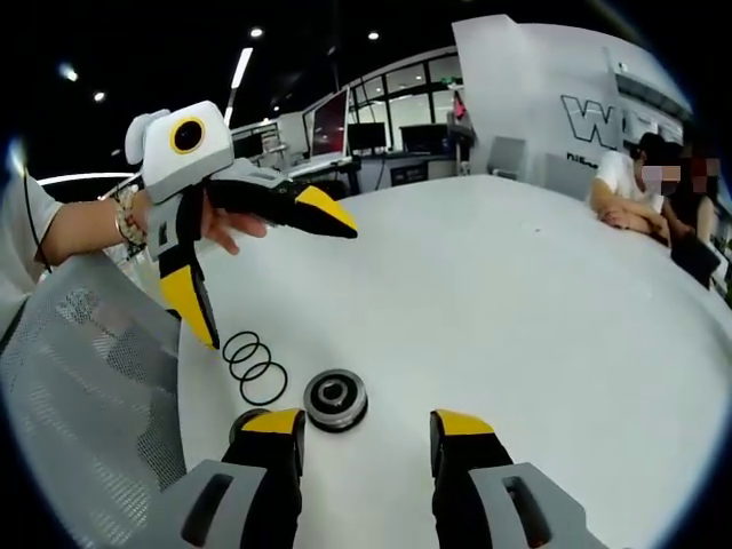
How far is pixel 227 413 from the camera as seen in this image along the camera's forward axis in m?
0.152

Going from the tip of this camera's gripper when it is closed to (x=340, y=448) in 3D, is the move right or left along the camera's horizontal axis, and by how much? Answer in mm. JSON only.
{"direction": "left", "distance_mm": 22}

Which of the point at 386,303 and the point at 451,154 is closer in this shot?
the point at 386,303

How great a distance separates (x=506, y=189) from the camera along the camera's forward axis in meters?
0.666

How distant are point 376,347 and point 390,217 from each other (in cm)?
33.3

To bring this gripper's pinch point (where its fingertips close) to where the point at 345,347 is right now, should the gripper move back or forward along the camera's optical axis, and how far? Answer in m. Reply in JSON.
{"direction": "forward", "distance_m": 0.078}

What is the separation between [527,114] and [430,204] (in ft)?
6.712

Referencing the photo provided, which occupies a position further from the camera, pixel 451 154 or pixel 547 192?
pixel 451 154

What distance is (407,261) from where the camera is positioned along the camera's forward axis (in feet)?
1.022

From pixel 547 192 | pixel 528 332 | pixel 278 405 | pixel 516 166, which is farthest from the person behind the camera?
pixel 516 166

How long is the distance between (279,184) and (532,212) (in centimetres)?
56.7

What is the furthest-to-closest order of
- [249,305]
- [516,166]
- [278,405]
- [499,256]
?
1. [516,166]
2. [499,256]
3. [249,305]
4. [278,405]

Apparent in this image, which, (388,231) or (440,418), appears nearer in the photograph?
(440,418)

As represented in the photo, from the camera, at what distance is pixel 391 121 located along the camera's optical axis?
3377mm

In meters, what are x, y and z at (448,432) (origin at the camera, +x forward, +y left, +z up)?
(0.076, -0.030, -0.052)

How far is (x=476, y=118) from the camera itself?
1.737 meters

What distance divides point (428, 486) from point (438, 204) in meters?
0.548

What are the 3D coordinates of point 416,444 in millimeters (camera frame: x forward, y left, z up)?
(127, -30, -93)

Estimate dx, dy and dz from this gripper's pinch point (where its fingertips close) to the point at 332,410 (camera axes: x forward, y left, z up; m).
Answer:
(0.012, 0.027, -0.011)

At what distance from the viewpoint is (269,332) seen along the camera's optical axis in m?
0.228

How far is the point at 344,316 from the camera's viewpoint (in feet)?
0.775

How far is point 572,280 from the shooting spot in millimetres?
237

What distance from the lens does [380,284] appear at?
276 mm

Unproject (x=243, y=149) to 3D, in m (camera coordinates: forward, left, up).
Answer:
(2.806, 1.884, 2.173)

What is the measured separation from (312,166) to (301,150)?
5.189m

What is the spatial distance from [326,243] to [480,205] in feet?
1.229

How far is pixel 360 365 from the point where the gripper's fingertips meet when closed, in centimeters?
6.1
